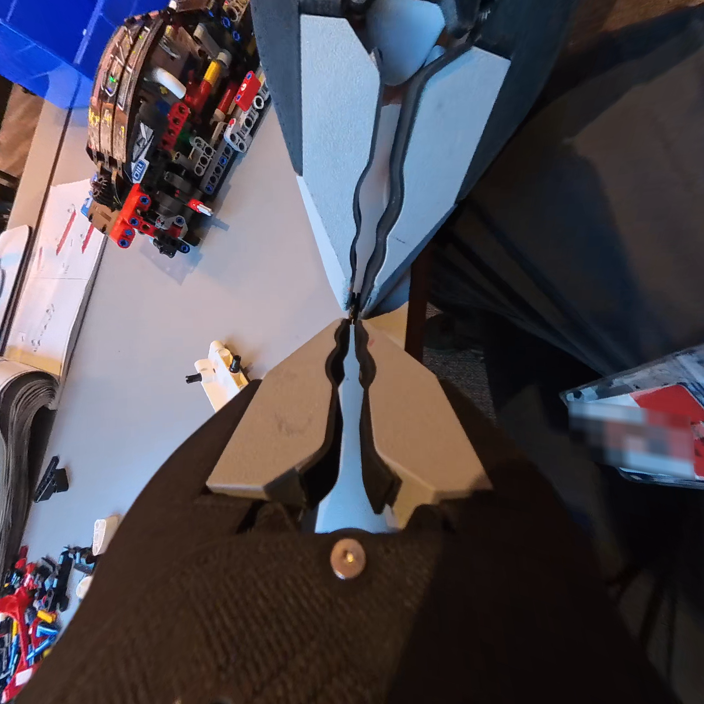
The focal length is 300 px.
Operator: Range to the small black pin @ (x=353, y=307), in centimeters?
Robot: 15.0
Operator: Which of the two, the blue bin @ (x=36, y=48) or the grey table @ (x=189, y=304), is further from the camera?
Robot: blue bin
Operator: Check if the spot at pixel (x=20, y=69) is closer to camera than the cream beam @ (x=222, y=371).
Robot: no
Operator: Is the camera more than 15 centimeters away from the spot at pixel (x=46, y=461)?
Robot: yes
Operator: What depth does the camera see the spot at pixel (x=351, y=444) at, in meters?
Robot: 0.146
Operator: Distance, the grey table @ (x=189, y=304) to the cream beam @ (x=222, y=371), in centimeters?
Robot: 8.4
